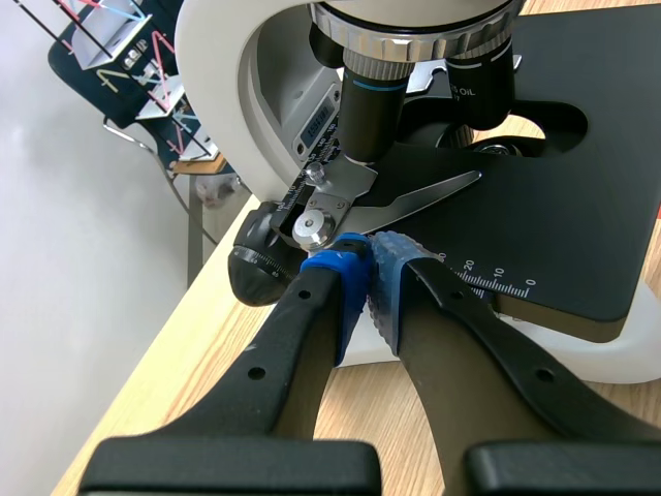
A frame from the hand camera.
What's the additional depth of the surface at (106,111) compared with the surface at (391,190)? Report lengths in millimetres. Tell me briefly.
by 934 millimetres

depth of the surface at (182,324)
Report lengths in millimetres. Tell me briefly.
Around 435 millimetres.

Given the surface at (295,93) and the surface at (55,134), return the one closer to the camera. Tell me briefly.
That's the surface at (295,93).

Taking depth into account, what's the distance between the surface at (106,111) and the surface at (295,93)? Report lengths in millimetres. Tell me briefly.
About 1125 millimetres.

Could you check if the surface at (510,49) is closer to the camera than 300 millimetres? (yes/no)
Yes

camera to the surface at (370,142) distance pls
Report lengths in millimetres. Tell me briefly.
141 millimetres or so.

